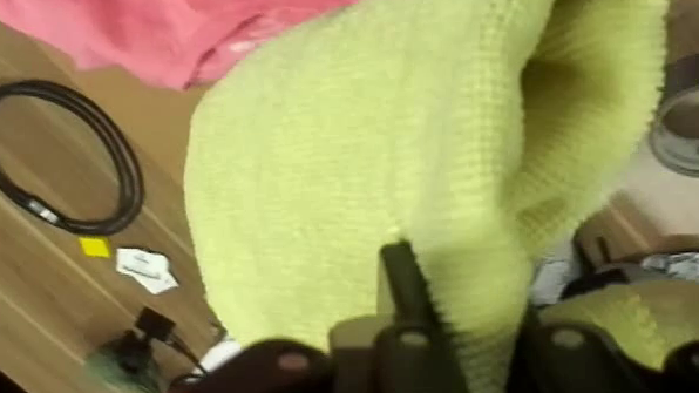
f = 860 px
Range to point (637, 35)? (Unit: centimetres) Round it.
about 16 cm
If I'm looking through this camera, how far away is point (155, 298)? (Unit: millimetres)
about 1092 mm
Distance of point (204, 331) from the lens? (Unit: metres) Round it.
about 1.11 m
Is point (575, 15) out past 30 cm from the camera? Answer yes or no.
no
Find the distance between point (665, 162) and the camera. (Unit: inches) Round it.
about 29 in
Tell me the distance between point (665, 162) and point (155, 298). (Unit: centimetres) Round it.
about 64 cm
